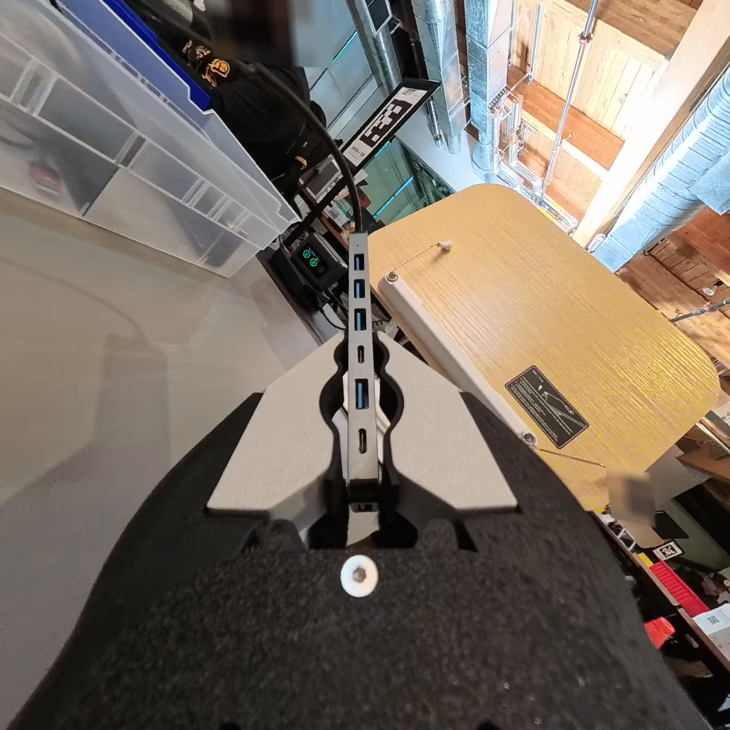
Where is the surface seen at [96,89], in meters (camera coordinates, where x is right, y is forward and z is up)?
(-0.145, 0.165, 0.149)

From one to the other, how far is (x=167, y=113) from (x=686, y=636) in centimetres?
297.2

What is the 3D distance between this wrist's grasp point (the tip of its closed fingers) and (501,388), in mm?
188

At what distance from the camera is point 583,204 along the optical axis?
4410mm

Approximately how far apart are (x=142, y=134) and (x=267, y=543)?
0.254 meters

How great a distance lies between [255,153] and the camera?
1007mm

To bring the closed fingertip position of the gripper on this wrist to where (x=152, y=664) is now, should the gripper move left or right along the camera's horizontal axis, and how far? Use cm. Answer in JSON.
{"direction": "left", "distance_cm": 2.8}

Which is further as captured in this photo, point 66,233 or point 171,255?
point 171,255

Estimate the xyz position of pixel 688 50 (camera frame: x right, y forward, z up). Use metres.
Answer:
(1.898, 1.796, 1.842)

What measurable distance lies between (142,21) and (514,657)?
1.071 meters

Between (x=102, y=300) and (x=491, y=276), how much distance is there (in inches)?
13.25

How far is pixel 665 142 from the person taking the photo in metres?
2.459

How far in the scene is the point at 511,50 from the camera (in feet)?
11.778

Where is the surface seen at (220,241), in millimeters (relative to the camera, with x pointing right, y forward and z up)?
(-138, 293, 118)

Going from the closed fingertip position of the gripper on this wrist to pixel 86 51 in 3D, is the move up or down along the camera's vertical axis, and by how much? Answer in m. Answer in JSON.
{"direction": "up", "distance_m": 0.141}

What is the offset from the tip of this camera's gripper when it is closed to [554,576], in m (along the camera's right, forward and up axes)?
(0.033, -0.099, -0.052)

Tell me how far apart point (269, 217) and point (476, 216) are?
23.8 cm

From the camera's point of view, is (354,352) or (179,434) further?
(179,434)

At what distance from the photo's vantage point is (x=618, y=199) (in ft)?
10.067

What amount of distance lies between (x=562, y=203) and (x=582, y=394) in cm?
562.9

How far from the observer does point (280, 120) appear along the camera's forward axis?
94.5 centimetres

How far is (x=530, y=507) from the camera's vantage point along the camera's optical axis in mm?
64

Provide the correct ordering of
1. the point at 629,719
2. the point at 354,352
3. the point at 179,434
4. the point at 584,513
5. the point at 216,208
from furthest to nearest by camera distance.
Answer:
the point at 216,208 → the point at 179,434 → the point at 354,352 → the point at 584,513 → the point at 629,719

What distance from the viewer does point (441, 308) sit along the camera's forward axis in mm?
317

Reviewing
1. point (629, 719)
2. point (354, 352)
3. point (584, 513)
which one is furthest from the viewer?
point (354, 352)

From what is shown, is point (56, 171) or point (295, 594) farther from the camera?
point (56, 171)

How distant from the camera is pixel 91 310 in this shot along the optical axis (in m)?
0.173
